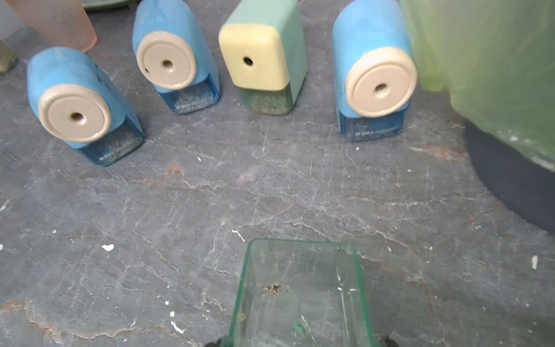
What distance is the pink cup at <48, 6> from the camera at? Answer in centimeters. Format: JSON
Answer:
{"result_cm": 39}
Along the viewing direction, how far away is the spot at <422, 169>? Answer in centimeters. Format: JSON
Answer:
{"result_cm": 22}
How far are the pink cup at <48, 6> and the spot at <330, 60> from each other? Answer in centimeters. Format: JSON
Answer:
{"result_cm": 36}
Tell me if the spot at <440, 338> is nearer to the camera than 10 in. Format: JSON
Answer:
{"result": true}
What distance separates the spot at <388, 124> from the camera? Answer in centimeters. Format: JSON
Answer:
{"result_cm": 22}
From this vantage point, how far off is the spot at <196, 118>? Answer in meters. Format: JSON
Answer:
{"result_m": 0.31}
